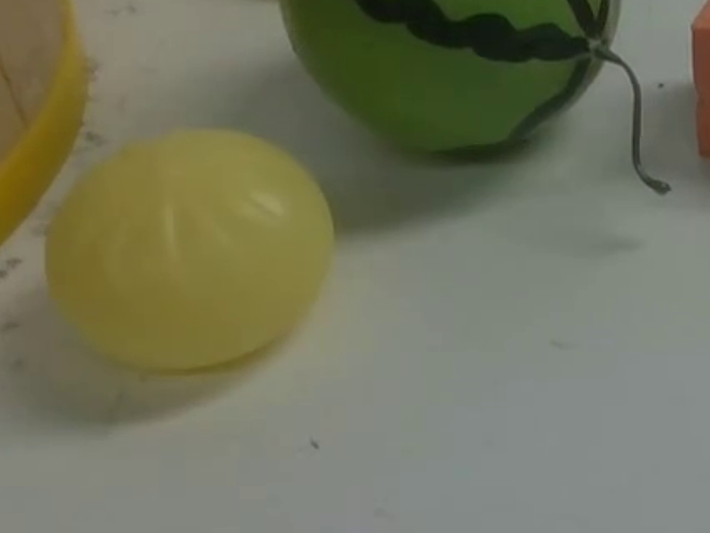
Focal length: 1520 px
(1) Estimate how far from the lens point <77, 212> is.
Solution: It's 32.1 cm away.
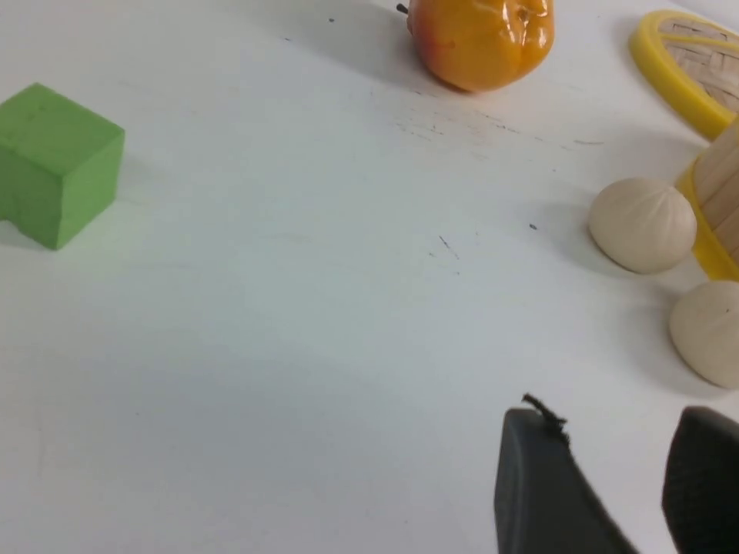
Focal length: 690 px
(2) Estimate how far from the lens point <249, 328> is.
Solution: It's 24.4 cm away.
